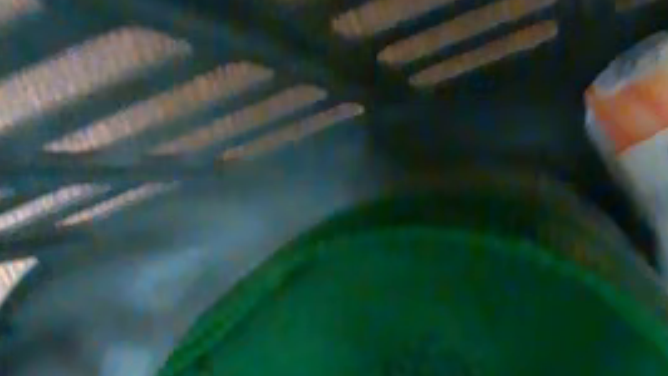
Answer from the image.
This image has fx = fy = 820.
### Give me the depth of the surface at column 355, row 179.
16.3 centimeters

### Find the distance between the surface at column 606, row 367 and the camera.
7.6 centimeters

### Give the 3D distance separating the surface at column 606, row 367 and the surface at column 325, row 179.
9.5 centimeters

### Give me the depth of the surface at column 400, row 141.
15.9 centimeters

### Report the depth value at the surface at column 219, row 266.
17.3 centimeters

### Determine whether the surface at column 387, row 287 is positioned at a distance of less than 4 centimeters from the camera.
no

